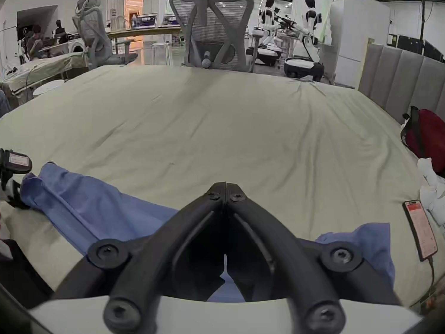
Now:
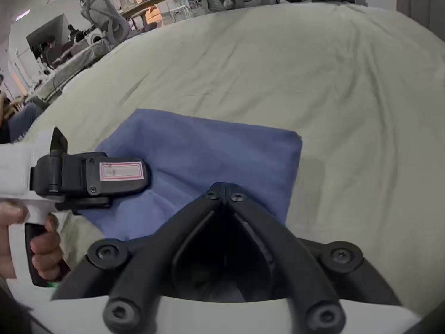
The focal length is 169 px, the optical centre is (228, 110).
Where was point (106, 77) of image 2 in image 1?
[82, 106]
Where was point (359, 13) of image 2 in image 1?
[319, 95]
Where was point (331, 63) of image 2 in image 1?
[277, 152]
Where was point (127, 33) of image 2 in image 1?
[108, 56]
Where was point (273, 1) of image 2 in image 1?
[247, 67]
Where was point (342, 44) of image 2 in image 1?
[293, 133]
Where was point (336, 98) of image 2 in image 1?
[272, 186]
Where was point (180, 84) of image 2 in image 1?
[151, 147]
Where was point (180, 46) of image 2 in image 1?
[155, 100]
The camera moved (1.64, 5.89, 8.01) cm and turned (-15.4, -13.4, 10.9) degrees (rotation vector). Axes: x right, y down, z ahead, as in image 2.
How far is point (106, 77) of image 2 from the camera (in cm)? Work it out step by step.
Same point in image 1: (82, 106)
Lens distortion: too large to triangulate
Estimated depth ≈ 53.0 cm
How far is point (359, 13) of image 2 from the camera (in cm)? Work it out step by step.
Same point in image 1: (319, 95)
Lens distortion: too large to triangulate
Estimated depth ≈ 50.6 cm
